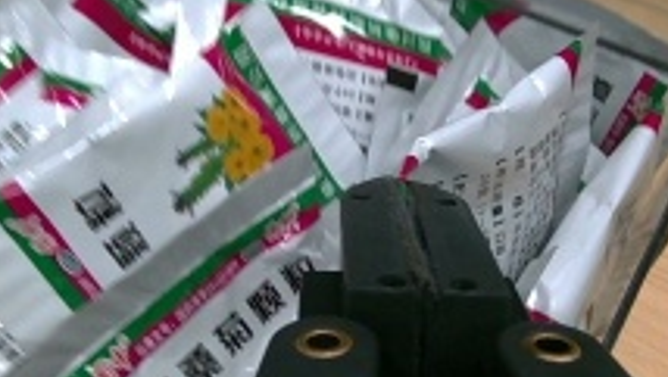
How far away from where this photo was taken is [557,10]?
6.91 inches

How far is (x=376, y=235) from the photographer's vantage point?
96 millimetres

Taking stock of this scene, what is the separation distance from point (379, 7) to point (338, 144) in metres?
0.039

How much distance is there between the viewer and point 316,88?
155mm

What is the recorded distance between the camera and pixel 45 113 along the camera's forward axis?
0.149 meters

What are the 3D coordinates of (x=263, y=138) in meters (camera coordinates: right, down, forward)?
(-0.015, -0.010, 0.144)

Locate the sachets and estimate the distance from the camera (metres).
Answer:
[198,176], 0.133 metres

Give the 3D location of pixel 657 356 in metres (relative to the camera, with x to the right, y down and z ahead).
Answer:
(0.108, 0.056, 0.222)

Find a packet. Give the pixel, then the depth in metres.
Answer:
[148,232], 0.126 metres

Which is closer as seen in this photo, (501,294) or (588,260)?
(501,294)

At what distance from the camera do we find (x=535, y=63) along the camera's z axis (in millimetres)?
188

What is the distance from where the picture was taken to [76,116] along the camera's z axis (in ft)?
0.445

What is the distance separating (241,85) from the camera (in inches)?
5.56

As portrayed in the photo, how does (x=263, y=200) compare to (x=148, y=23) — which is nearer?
(x=263, y=200)

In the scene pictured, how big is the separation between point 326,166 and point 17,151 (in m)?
0.067

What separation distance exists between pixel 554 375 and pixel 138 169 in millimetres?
85

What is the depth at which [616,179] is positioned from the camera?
133mm

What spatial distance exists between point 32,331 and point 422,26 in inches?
4.60

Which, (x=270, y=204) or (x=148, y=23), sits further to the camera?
(x=148, y=23)
